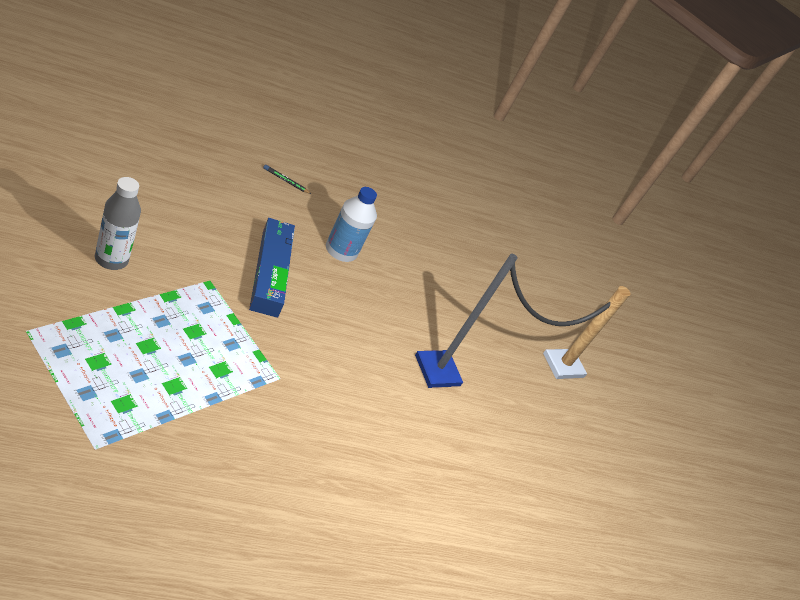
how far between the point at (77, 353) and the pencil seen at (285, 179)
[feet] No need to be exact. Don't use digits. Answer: Two feet
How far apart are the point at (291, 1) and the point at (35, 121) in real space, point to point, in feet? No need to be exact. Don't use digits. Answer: Three feet
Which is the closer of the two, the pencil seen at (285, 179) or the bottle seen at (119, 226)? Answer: The bottle
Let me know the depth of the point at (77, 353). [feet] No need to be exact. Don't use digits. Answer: Four feet
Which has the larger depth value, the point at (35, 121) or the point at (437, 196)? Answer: The point at (437, 196)
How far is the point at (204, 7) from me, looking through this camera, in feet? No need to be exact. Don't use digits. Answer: Six feet
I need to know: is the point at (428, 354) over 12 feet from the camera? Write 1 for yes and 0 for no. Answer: 0
